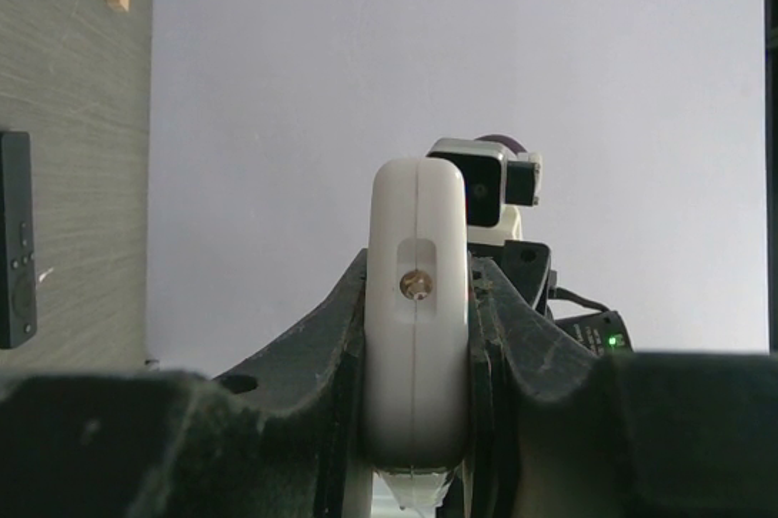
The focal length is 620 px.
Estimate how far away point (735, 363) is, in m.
0.034
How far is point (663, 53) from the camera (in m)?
0.941
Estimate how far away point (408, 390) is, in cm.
9.1
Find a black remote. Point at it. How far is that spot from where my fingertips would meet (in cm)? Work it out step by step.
Where the fingertips would meet: at (426, 264), depth ≈ 14.9 cm
Black remote: at (10, 237), depth ≈ 41.8 cm
Ahead = object depth − fingertip depth = 41.8 − 14.9 = 26.9 cm
Right of the fingertips ≈ -29.1 cm
Down from the fingertips ≈ 1.5 cm
Straight-line distance = √(ahead² + right² + down²) = √(26.9² + (-29.1)² + 1.5²) = 39.7 cm
